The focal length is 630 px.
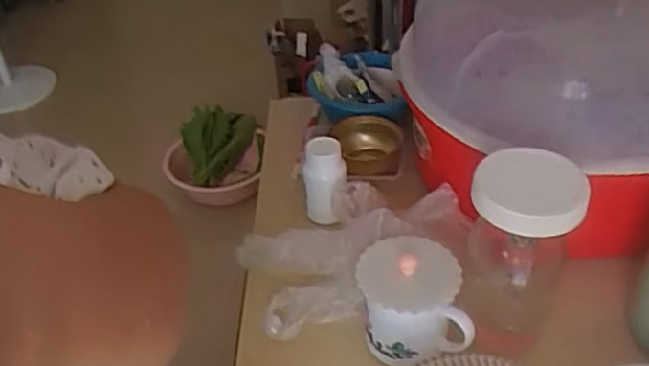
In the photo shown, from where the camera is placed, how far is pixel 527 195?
0.52 m

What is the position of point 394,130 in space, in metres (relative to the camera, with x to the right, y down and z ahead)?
(0.093, -0.069, 0.828)

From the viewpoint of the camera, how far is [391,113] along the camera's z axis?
0.87 meters

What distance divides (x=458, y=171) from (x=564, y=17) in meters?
0.19

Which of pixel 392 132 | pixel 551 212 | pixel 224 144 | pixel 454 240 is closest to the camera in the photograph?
pixel 551 212

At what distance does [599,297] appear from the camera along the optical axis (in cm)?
68.4

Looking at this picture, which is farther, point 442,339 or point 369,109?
point 369,109

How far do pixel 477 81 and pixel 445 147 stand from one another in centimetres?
8.7

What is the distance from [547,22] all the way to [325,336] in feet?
1.23

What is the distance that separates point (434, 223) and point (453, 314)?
0.492 feet

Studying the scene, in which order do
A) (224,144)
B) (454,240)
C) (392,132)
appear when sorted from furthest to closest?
(224,144), (392,132), (454,240)

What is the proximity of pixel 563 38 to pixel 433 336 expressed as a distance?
311 millimetres

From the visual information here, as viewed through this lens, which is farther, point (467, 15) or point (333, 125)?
point (333, 125)

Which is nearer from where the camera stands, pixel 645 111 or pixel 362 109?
pixel 645 111

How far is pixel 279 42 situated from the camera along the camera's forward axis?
2531 mm

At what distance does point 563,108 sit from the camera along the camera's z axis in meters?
0.59

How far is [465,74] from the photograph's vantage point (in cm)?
64.8

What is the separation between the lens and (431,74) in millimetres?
687

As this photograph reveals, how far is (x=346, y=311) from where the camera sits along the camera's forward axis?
63.7 centimetres

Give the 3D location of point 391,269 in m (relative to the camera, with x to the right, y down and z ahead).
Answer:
(0.061, 0.080, 0.579)

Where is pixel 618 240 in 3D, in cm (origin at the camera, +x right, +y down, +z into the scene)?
(31.2, 6.1, 66.7)

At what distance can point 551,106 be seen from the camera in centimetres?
60.0

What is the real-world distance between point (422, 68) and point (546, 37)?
0.479 ft
